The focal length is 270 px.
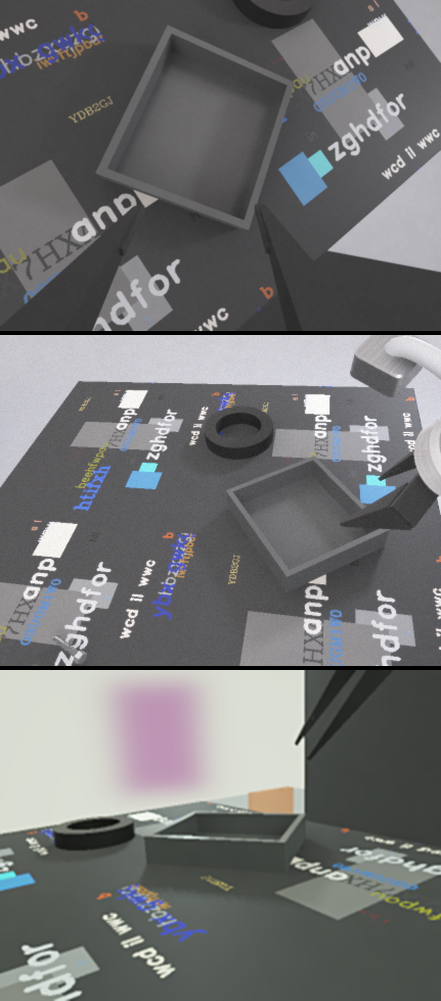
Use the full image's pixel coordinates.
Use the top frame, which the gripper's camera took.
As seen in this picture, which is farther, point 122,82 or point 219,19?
point 219,19

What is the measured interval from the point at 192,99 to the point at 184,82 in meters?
0.021

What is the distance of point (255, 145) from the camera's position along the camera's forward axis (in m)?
0.299

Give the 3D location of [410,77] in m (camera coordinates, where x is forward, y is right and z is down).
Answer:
(0.367, 0.259, -0.120)

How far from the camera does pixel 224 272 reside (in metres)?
0.269

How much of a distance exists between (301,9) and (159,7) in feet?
0.549

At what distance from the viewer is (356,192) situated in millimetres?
316

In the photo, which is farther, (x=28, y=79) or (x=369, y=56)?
(x=369, y=56)

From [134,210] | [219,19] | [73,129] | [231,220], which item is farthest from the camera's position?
[219,19]

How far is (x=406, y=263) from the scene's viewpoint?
1217 mm

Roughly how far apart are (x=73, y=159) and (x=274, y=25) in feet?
0.908

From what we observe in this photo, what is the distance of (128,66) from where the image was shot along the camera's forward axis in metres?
0.291

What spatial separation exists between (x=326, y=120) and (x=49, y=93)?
306 millimetres

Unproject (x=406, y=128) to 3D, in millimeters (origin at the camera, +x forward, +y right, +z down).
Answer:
(349, 241, -48)

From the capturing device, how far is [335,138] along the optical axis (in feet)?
1.066

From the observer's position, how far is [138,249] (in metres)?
0.258

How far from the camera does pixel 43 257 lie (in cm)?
24.1
